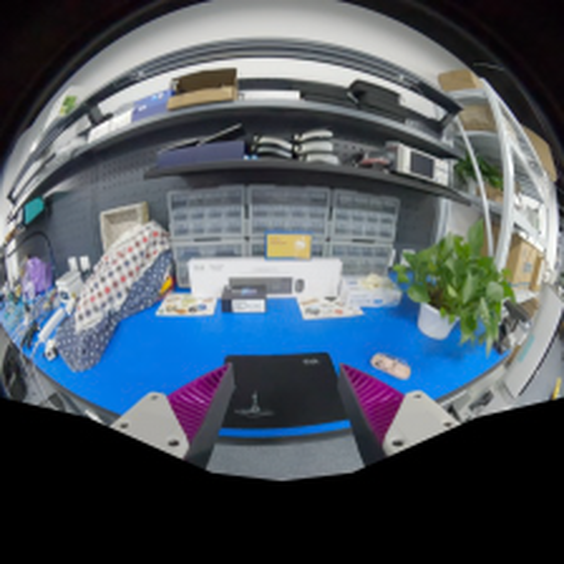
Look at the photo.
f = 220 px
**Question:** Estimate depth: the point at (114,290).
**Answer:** Maybe 22.6 in.

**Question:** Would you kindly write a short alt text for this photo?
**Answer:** A wide-angle view of a workbench with a leafy plant, a dark mat, clear storage drawers and shelves above, seen between two gripper fingers.

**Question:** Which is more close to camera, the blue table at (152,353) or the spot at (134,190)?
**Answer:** the blue table at (152,353)

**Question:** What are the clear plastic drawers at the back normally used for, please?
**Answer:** Storing and sorting small items

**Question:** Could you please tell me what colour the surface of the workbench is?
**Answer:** Bright blue

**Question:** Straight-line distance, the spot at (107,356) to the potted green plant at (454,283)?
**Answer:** roughly 39.2 in

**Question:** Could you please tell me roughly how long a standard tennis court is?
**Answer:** A standard tennis court is about 23.8 metres (78 feet) long.

